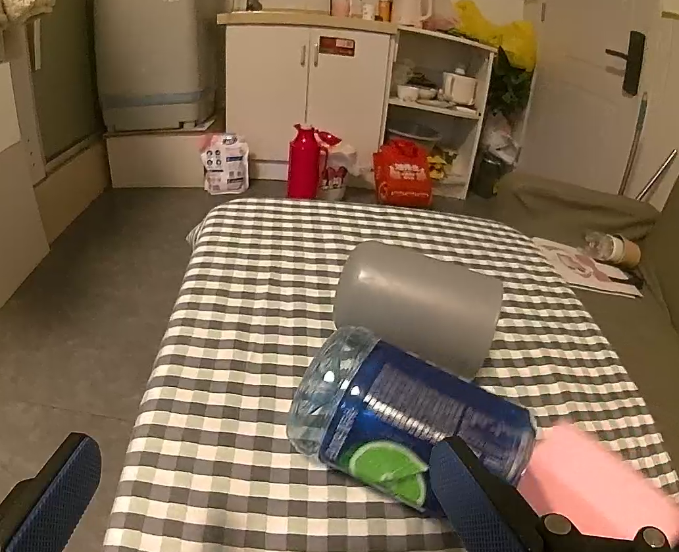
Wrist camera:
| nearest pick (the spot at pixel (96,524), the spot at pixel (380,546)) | the spot at pixel (380,546) |
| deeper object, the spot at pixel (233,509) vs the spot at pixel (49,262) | the spot at pixel (49,262) |
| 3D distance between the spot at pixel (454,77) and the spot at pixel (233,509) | 203.9 centimeters |
